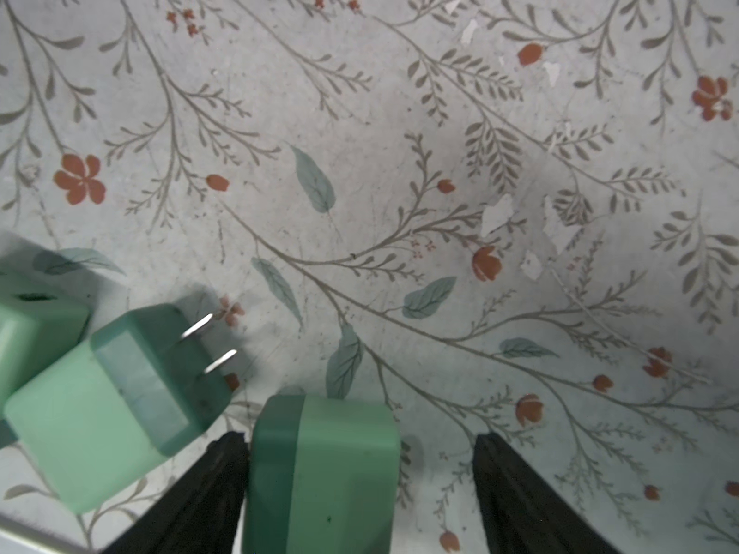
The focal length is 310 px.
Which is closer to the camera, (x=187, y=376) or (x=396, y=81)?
(x=187, y=376)

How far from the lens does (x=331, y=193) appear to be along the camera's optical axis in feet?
0.389

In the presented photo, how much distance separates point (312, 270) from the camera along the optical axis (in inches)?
4.66

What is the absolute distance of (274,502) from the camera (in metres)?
0.083

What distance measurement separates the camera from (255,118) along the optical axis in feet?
0.380

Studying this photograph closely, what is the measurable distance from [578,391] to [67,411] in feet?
0.572

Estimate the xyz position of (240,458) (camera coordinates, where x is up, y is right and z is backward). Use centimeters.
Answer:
(-4.6, -3.5, -8.6)

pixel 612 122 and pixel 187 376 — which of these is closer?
pixel 187 376

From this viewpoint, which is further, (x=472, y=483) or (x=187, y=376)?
(x=472, y=483)

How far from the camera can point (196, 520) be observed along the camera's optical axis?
0.065 meters

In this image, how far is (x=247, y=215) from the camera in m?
0.116

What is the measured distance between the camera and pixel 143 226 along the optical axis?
0.113m

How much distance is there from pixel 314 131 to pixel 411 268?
61mm

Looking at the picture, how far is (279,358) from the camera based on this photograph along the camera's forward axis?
0.118m

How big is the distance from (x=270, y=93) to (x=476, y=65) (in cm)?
8.1

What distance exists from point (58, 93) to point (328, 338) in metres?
0.129

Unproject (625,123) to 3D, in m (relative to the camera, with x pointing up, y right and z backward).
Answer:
(0.058, 0.105, -0.127)

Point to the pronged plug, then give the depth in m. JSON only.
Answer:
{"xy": [102, 407], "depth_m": 0.087}
